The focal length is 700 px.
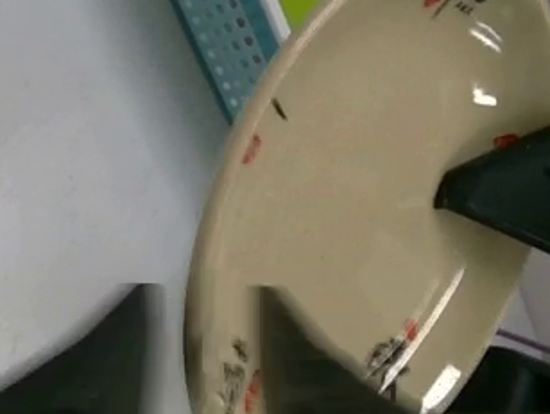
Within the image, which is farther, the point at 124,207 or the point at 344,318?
the point at 124,207

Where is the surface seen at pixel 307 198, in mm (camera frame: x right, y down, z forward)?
(8, -2, 172)

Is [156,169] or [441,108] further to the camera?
[156,169]

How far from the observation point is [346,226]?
0.620ft

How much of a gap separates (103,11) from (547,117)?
26.4 cm

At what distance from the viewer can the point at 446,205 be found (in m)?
0.223

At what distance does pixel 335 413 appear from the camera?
0.080 meters

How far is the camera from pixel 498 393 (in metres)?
0.476

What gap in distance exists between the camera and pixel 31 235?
0.351 metres

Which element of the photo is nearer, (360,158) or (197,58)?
(360,158)

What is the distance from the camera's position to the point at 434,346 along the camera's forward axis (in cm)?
23.8

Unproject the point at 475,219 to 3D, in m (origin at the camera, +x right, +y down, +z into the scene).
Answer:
(0.063, 0.004, 0.226)

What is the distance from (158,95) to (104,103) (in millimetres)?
42

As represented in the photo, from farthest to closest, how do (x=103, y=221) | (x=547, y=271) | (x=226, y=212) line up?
1. (x=547, y=271)
2. (x=103, y=221)
3. (x=226, y=212)

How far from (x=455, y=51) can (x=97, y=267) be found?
248 millimetres

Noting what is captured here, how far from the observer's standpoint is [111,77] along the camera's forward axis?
0.397 m

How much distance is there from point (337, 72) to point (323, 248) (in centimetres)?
4.5

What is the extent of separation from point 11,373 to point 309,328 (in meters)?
0.211

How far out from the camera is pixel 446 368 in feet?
0.787

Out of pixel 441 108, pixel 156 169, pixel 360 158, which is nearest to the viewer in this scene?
pixel 360 158

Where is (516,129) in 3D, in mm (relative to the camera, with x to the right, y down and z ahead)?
(76, -24, 226)

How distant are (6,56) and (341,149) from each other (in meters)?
0.235

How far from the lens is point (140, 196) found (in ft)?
1.340
